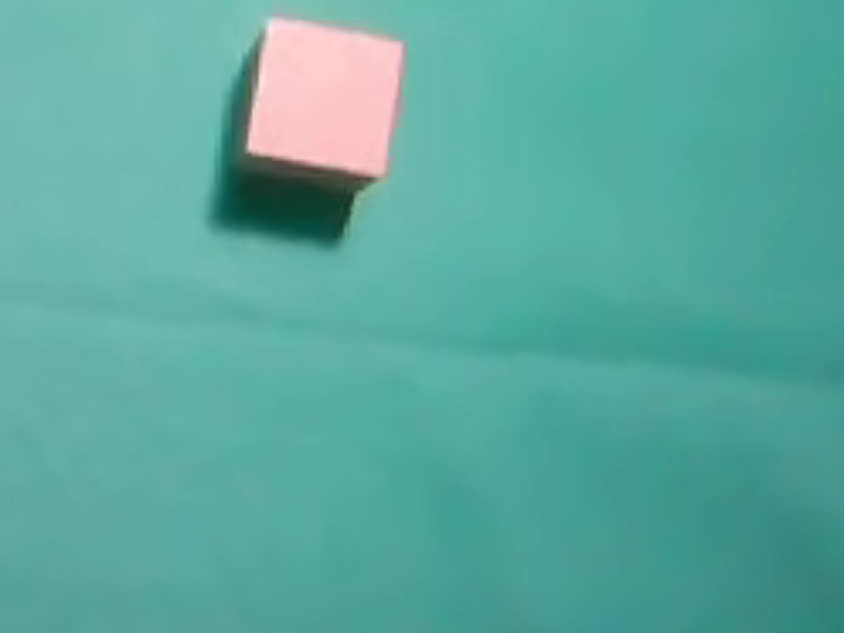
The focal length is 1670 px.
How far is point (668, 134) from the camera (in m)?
0.392
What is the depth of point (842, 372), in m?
0.391
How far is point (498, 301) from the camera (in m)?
0.377
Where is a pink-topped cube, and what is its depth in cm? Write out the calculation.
Pixel: (328, 83)
Endpoints: (310, 177), (336, 30)
Span in pixels = √((336 − 310)² + (177 − 30)²) = 149 px
Real span ≈ 3.1 cm
Distance = focal length × real span ÷ span in pixels = 1670 × 3.1 ÷ 149 = 34.7 cm
